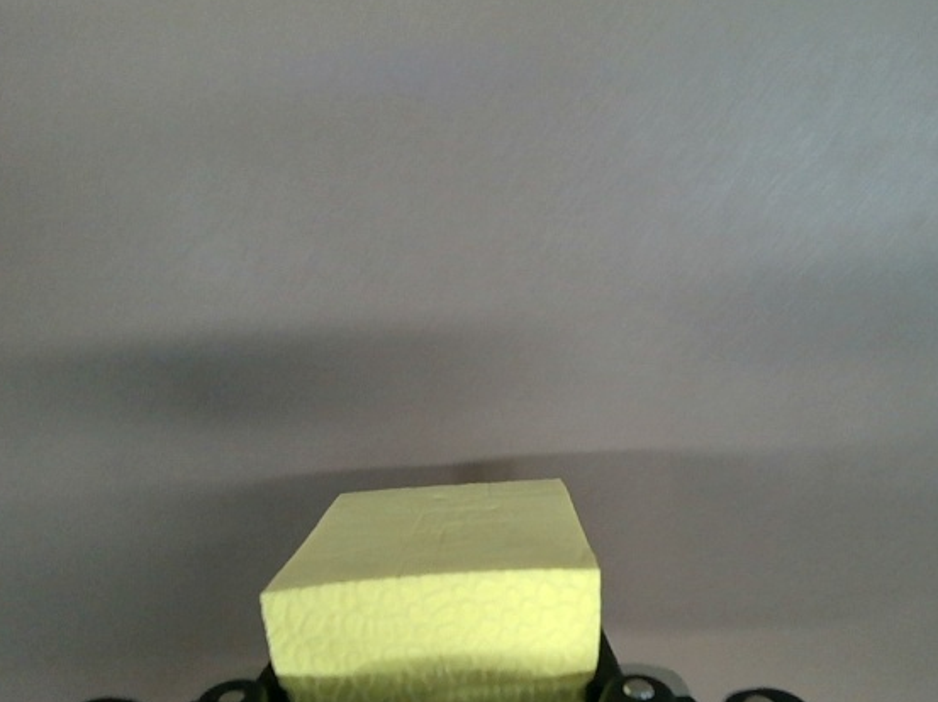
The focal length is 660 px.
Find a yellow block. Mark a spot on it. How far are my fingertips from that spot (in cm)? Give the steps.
Where the fingertips would meet: at (452, 626), depth ≈ 16.4 cm
Yellow block: at (433, 614), depth ≈ 11.7 cm
Forward = object depth − fingertip depth = 11.7 − 16.4 = -4.7 cm
Right of the fingertips ≈ 0.0 cm
Down from the fingertips ≈ -1.9 cm
Total distance = √(forward² + right² + down²) = √((-4.7)² + 0.0² + (-1.9)²) = 5.1 cm
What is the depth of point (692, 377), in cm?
21.3
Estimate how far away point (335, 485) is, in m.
0.228
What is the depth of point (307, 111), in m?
0.207
